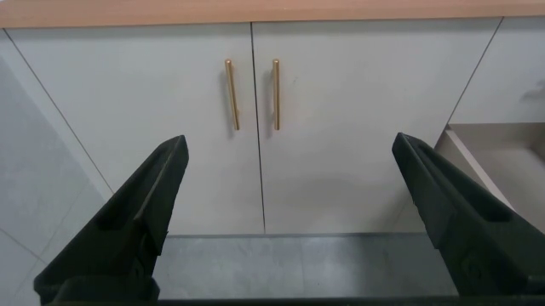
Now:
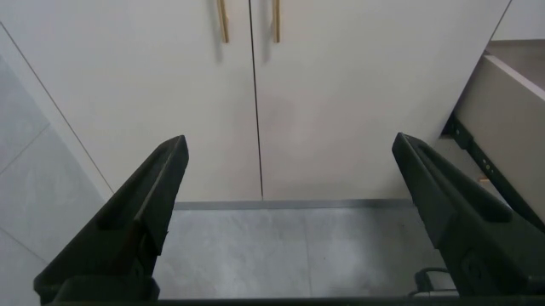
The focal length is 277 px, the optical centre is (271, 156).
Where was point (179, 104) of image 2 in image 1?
[196, 166]
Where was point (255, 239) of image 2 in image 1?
[258, 265]
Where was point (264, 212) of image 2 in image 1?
[266, 240]
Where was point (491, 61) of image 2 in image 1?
[450, 136]
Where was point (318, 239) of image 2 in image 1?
[313, 266]
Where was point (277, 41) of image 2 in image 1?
[277, 128]
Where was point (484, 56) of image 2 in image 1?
[446, 130]
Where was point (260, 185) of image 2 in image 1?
[262, 222]
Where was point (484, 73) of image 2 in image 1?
[445, 145]
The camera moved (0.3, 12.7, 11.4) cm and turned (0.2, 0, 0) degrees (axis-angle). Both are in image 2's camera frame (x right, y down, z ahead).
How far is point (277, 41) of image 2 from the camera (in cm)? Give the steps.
Same point in image 1: (277, 128)
Lens distortion: small
With the camera's turn undone = (277, 128) rotated by (-0.2, 0, 0) degrees = (277, 129)
Shift in y = 129 - 41 = 88 px
Pixels from centre = 129 - 156 = -27 px
Depth = (focal length × move down - pixels from centre × move ahead) / shift = (277 × 12.7 - (-27) × 11.4) / 88 = (3517.9 - (-307.8)) / 88 = 3825.7 / 88 = 43.5 cm
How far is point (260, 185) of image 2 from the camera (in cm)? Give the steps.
Same point in image 1: (262, 222)
Lens distortion: small
With the camera's turn undone = (262, 222) rotated by (-0.2, 0, 0) degrees = (262, 223)
Shift in y = 223 - 185 = 38 px
Pixels from centre = 223 - 156 = 67 px
Depth = (focal length × move down - pixels from centre × move ahead) / shift = (277 × 12.7 - 67 × 11.4) / 38 = (3517.9 - 763.8) / 38 = 2754.1 / 38 = 72.5 cm
